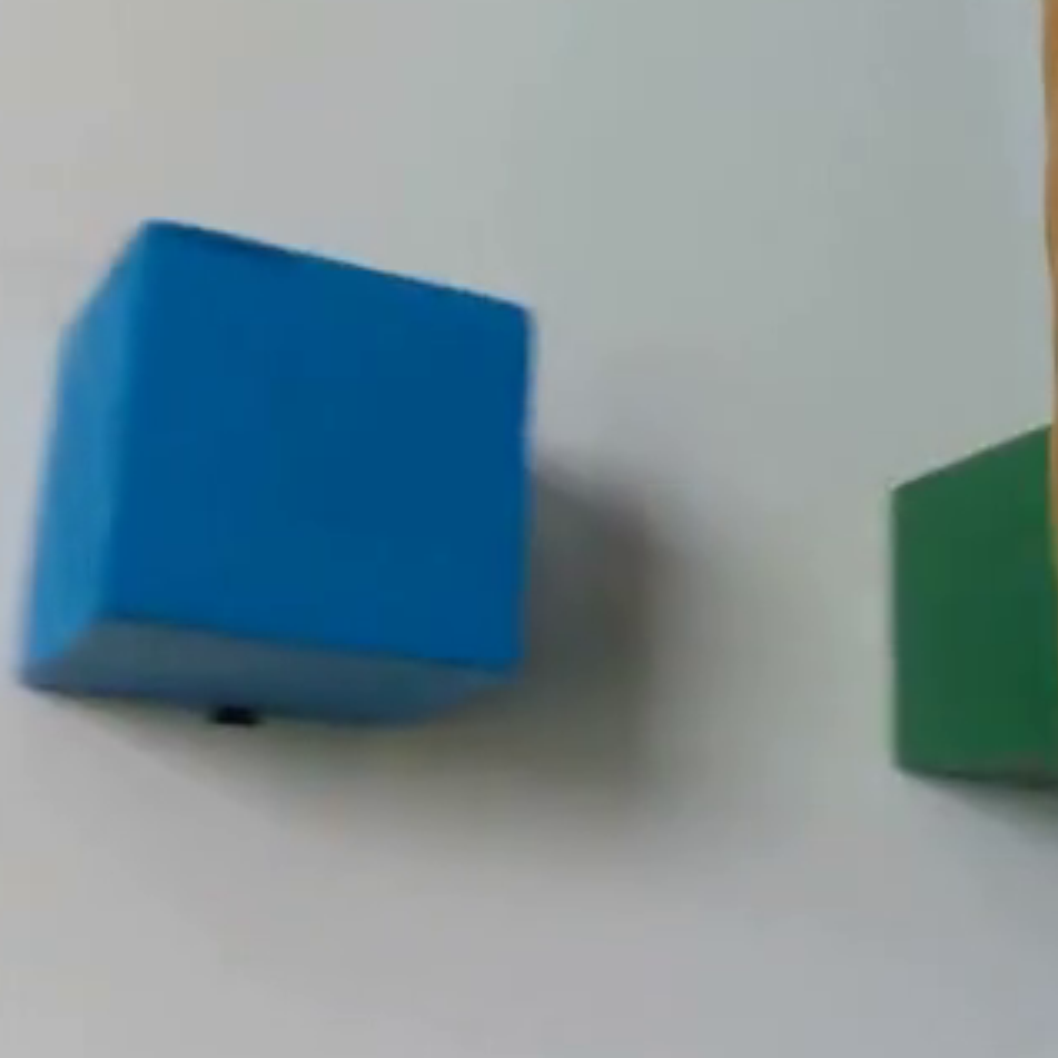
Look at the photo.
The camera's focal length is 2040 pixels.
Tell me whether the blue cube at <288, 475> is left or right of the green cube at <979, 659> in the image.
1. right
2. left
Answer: 2. left
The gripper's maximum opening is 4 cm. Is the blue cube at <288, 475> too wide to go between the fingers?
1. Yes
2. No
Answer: 1. Yes
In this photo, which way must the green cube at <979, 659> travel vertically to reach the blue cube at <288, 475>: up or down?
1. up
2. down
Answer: 1. up
